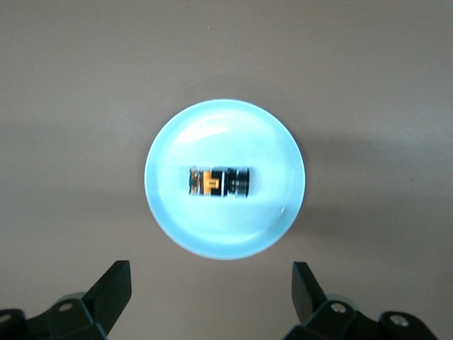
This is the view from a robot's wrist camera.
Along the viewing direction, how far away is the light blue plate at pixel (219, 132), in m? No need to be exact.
0.32
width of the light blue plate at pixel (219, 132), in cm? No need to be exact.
19
